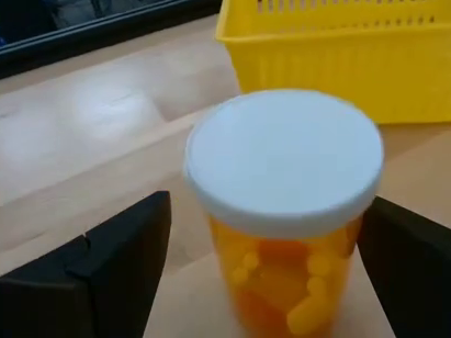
### If the robot turned its wrist camera as little as possible so that the yellow basket @ (423,35) ended up dead centre, would it turn left or right?
Right.

### Swinging the camera right or left: which one points it more away from the yellow basket @ (423,35)?
Left.

